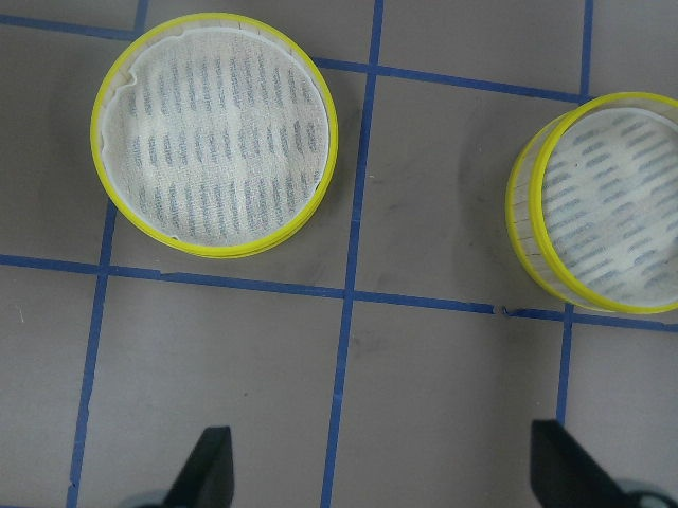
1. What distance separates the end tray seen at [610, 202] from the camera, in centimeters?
51.3 cm.
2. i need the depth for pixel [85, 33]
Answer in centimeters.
48.9 cm.
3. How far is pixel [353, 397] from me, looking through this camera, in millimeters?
497 mm.
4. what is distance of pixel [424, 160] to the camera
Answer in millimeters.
516 mm.
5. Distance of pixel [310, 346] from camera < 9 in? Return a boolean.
False
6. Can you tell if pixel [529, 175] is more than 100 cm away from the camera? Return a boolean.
False
